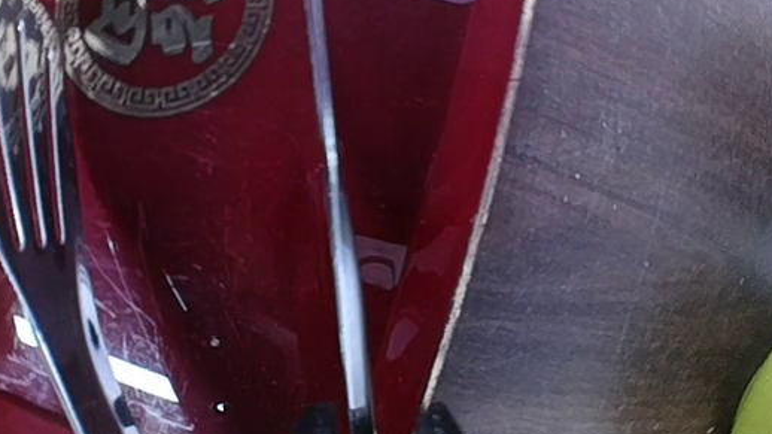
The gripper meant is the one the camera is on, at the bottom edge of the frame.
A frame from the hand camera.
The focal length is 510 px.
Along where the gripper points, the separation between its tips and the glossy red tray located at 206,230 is 3.1 cm.
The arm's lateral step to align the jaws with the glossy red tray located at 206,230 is 3.8 cm left.
